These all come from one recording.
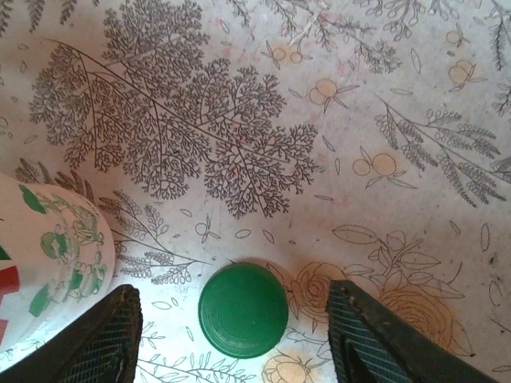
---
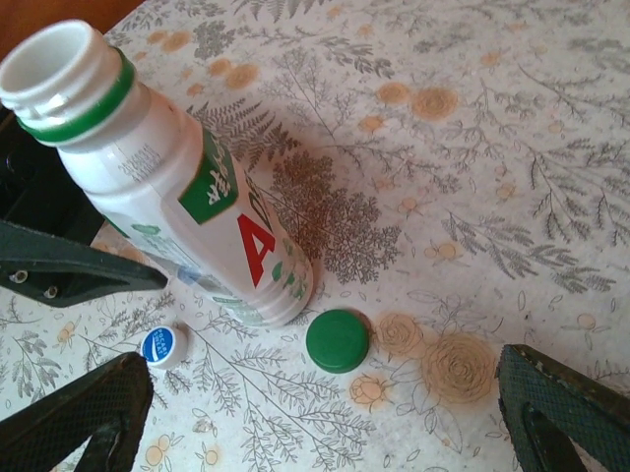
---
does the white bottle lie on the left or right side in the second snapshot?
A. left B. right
A
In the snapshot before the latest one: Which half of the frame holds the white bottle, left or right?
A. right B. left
B
